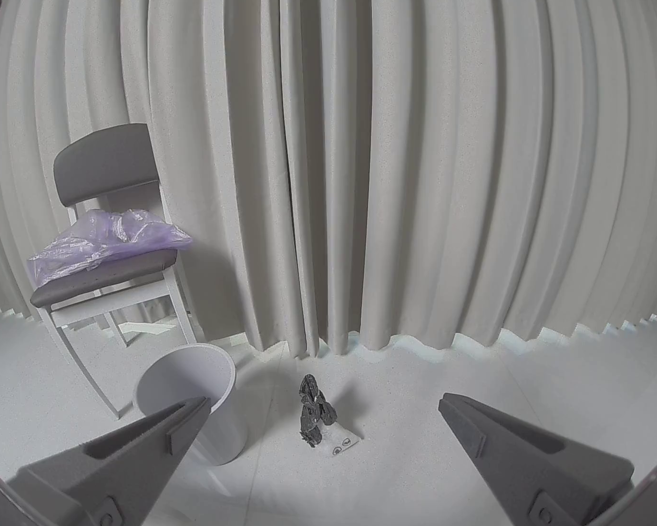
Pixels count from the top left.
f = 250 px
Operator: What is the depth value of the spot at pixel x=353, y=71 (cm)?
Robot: It's about 49.0 centimetres away.
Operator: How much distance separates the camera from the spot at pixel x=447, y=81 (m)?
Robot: Around 0.474 metres.
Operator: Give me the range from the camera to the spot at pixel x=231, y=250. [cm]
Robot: Somewhere near 67.3 centimetres.
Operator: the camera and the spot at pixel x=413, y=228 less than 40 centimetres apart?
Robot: nope
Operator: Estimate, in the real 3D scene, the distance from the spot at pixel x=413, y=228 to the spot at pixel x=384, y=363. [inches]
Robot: Close to 17.7 inches.
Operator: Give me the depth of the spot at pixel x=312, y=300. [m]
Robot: Close to 0.679 metres.
